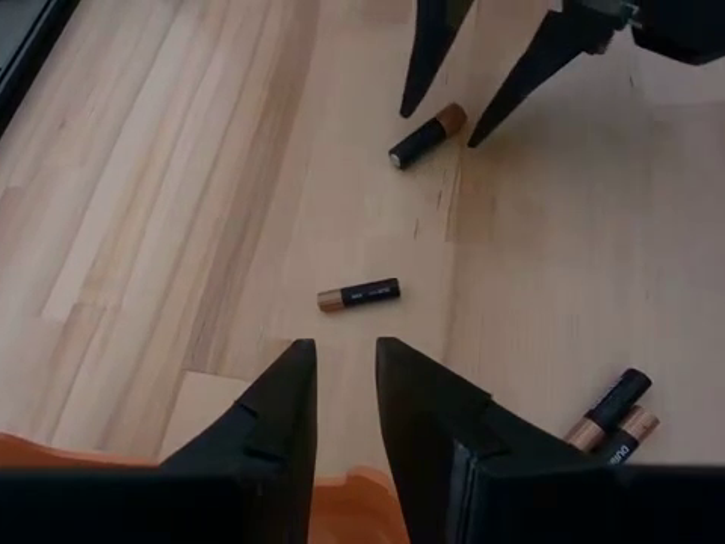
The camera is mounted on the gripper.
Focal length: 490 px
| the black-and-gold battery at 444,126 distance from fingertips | 22 centimetres |
